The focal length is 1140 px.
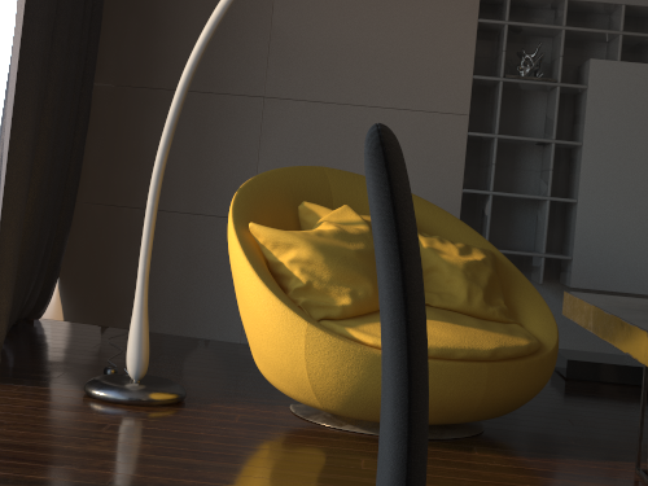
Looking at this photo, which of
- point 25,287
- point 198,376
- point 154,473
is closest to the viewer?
point 154,473

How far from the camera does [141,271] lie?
182 inches

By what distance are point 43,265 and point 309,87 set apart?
5.76 feet

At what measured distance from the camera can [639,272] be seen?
635cm

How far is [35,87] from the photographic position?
488 cm

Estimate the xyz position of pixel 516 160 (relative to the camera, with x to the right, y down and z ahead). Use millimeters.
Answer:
(1136, -491, 6707)

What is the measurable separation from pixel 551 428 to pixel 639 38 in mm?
2611

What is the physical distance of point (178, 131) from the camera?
6.51m

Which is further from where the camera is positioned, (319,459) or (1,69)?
(1,69)

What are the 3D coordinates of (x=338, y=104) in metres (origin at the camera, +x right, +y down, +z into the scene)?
(0.08, -0.78, 6.38)

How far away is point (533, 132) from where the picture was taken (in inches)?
264

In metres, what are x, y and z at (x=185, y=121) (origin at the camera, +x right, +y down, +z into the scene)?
(-0.79, -0.70, 6.50)

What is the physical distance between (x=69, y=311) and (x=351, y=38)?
227 cm

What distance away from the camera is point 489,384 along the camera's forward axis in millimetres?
4300

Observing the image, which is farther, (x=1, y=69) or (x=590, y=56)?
(x=590, y=56)

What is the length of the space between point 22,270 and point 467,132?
2.52 metres

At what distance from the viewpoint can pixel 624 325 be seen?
57.0 inches

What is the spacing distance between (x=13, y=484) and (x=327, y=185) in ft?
7.37

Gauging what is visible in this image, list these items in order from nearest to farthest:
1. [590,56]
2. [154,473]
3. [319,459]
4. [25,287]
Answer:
[154,473]
[319,459]
[25,287]
[590,56]

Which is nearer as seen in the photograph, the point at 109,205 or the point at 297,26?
the point at 297,26

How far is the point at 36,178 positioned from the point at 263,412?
1.77 metres

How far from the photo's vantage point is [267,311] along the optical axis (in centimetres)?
413

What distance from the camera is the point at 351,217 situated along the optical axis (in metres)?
4.74
